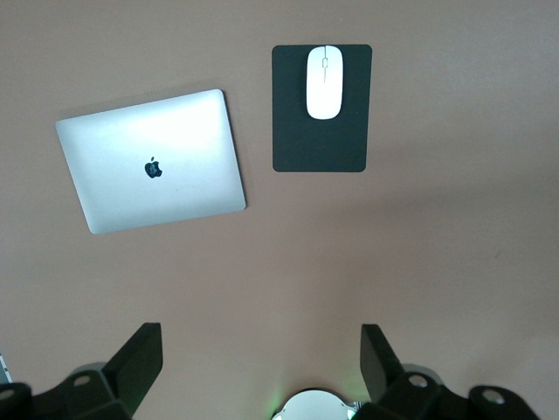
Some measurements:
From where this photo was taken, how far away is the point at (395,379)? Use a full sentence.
Seen from the camera, the point at (395,379) lies at a depth of 11.2 centimeters.
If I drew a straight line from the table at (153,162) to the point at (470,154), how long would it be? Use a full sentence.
distance from the table at (153,162) to the point at (470,154) is roughly 56.1 centimeters
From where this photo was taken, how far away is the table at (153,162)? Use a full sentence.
From the viewpoint of this photo, the table at (153,162) is 60.4 centimeters away.
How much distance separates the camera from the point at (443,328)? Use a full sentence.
Looking through the camera, the point at (443,328) is about 67.6 centimeters away.
